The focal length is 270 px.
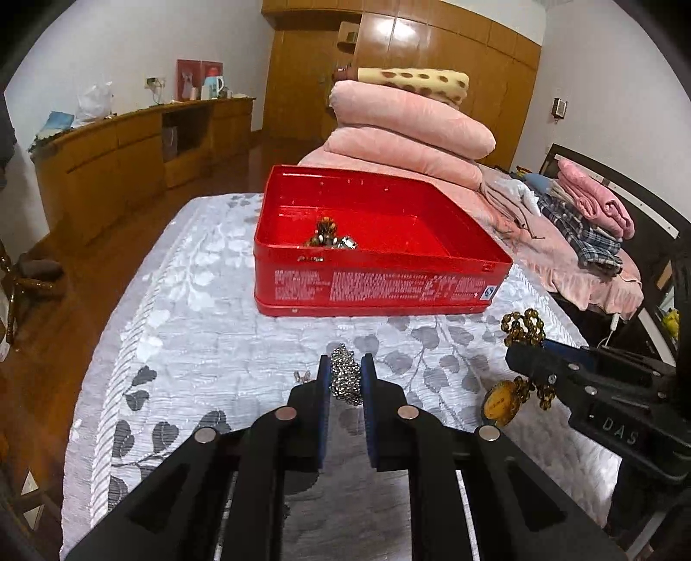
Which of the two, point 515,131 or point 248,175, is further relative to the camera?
point 515,131

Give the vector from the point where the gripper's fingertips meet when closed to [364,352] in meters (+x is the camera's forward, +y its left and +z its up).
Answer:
(0.075, -0.015, -0.011)

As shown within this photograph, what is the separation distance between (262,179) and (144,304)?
1886mm

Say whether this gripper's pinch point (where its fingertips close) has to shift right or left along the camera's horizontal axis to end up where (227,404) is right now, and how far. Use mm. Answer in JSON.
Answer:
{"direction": "left", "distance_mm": 77}

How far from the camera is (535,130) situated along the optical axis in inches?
83.44

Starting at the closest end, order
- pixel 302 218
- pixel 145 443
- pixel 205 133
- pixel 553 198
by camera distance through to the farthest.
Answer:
pixel 145 443 < pixel 302 218 < pixel 553 198 < pixel 205 133

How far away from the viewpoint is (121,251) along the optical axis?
3.062 feet

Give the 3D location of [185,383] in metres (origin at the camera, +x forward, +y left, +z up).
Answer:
(0.152, 0.111, -0.062)

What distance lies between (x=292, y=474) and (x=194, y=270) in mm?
212

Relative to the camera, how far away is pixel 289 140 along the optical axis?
3.20 m

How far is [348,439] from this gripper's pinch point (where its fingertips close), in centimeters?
6.0

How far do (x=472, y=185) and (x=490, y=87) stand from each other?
9.024 ft

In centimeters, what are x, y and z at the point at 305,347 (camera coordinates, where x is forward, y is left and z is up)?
(19.9, 3.1, -4.1)

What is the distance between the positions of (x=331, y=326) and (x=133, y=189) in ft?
5.42

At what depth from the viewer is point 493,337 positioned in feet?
0.79

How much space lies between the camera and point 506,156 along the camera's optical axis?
8.750 feet

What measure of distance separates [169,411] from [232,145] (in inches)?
103.13

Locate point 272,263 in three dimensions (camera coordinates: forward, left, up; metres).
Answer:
(0.183, 0.052, 0.022)

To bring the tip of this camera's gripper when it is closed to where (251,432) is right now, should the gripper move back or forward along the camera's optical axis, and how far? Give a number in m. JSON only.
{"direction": "back", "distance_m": 0.065}

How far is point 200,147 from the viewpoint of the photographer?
169.3 centimetres

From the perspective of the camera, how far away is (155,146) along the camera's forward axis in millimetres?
1137

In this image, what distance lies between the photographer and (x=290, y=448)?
0.06 meters

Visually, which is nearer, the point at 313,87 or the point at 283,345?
the point at 283,345

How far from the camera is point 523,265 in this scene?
38.6 centimetres

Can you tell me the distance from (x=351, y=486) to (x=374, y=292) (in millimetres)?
147

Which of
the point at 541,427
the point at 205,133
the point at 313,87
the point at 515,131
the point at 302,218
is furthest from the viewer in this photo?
the point at 313,87
